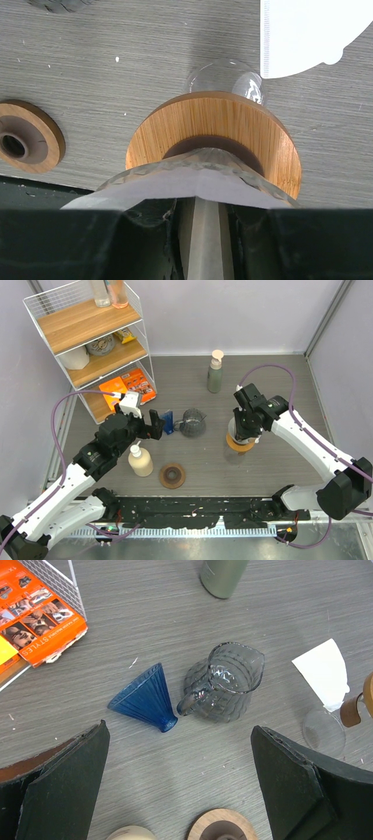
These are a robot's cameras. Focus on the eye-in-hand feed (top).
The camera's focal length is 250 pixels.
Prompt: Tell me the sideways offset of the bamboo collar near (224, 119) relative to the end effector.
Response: Right: 1.0 cm

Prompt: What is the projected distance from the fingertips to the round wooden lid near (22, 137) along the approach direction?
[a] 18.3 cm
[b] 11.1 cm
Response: b

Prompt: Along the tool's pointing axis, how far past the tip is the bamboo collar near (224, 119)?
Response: 0.5 cm

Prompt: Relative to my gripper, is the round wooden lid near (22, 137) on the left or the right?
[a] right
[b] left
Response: b

